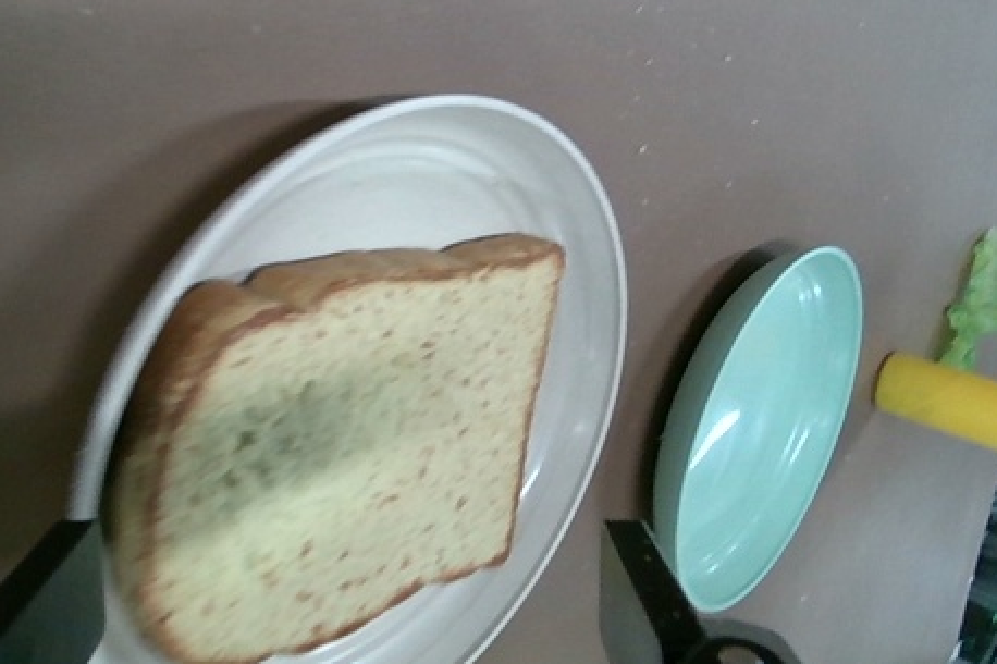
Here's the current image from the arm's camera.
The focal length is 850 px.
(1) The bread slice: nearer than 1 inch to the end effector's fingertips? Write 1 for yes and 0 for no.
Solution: 0
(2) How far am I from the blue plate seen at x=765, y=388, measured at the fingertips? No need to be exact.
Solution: ~15 inches
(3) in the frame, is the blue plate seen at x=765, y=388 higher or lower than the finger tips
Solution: higher
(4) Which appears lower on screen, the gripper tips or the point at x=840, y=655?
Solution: the point at x=840, y=655
